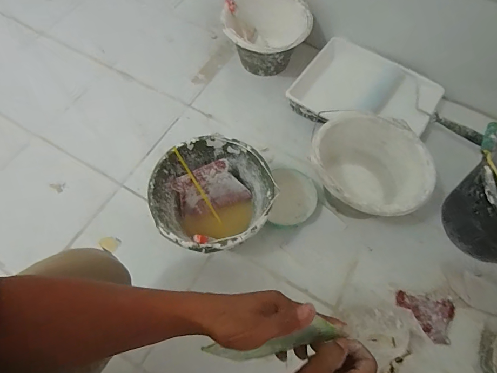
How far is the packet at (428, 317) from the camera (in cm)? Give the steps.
Edges: (395, 301), (455, 312)
True size ≈ 13.7 cm
Size in the image = √((455 − 395)² + (312 − 301)²) = 61 px
Focal length ≈ 310 px
Depth = focal length × true size / size in the image = 310 × 13.7 / 61 = 69.6 cm
